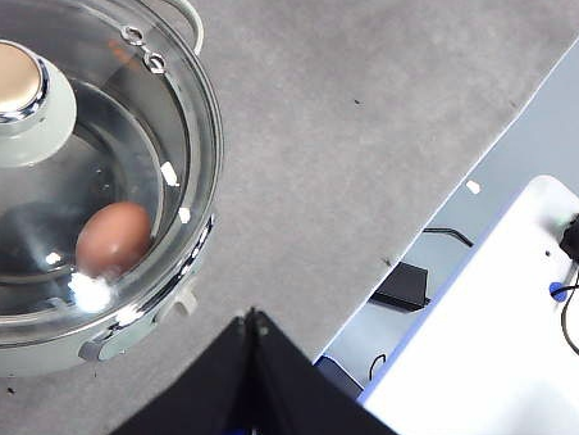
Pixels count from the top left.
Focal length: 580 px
the egg seen at (112, 236) z-depth ... 35 cm
the pot seen at (146, 330) camera range ... 37 cm
camera range to the lid seen at (26, 150) ... 28 cm
true distance the grey table seen at (370, 48) to the egg seen at (112, 236) ... 37 cm
the lid seen at (26, 150) / the pot seen at (146, 330) distance ... 15 cm
sensor-to-grey table seen at (370, 48) distance ... 60 cm
